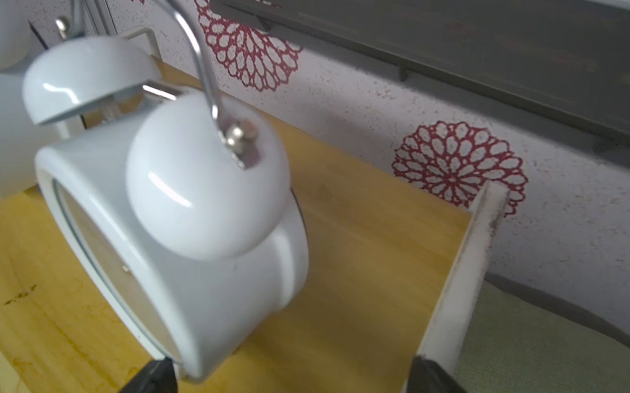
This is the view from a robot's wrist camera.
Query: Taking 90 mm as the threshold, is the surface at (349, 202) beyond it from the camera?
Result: Yes.
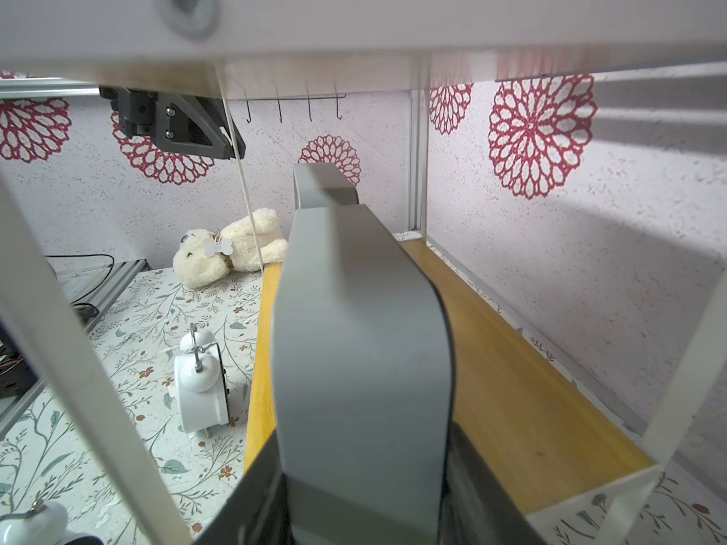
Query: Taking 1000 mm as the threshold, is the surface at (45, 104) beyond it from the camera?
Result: No.
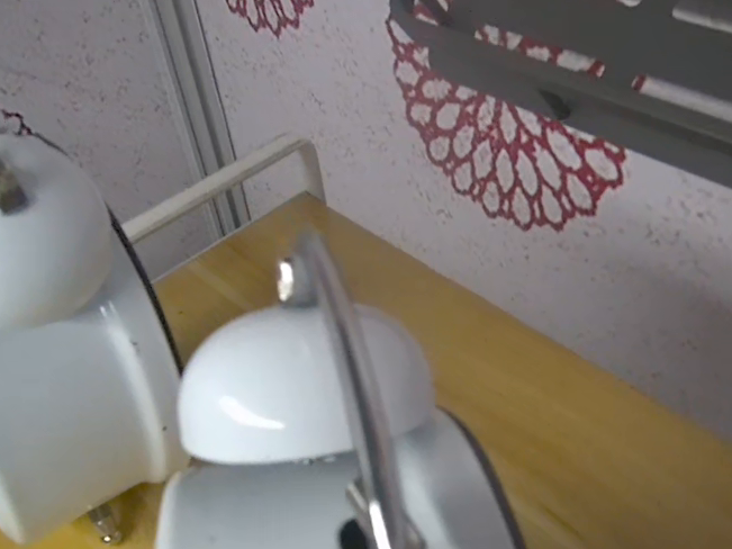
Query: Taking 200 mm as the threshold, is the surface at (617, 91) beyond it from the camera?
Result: Yes.
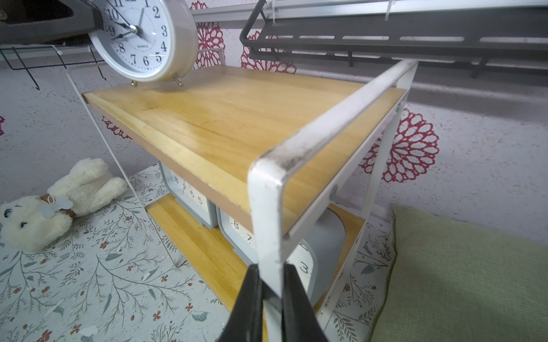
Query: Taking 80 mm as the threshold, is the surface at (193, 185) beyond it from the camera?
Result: Yes.
